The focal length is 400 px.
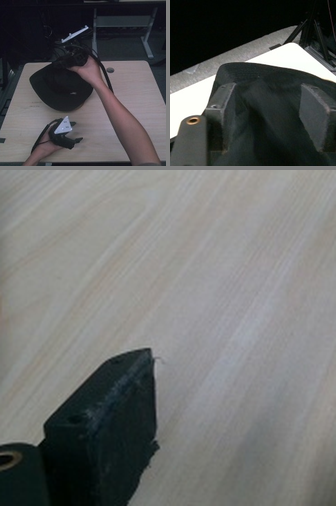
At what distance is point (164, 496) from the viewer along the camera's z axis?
0.440 ft

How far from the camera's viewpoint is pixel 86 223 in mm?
228

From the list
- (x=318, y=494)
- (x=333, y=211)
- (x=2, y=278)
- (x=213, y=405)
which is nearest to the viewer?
(x=318, y=494)

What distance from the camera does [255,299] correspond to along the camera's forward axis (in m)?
0.172

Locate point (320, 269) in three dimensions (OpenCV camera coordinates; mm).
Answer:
(70, -32, 174)

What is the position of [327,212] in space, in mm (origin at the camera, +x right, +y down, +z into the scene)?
(82, -65, 194)

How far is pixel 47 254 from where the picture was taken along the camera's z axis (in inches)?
8.62

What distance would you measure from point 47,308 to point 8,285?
30mm

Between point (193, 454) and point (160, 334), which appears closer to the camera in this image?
point (193, 454)

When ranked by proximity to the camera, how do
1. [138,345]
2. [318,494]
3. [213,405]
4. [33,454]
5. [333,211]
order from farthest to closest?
[333,211], [138,345], [213,405], [318,494], [33,454]

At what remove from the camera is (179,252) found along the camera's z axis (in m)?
0.200

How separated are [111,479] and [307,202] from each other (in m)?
0.181

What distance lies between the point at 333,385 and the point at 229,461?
0.048 meters

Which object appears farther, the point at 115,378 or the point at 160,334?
the point at 160,334

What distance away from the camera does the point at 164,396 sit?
6.13 inches

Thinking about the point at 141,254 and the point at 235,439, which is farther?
the point at 141,254

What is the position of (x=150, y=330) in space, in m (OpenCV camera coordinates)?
(-0.007, -0.003, 0.176)

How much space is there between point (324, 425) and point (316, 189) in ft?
0.449

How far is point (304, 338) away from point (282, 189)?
100 mm

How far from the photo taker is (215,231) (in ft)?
0.667

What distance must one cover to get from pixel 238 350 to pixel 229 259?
0.052 m

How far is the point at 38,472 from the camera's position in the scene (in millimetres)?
67

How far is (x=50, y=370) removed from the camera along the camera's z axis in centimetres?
17.6
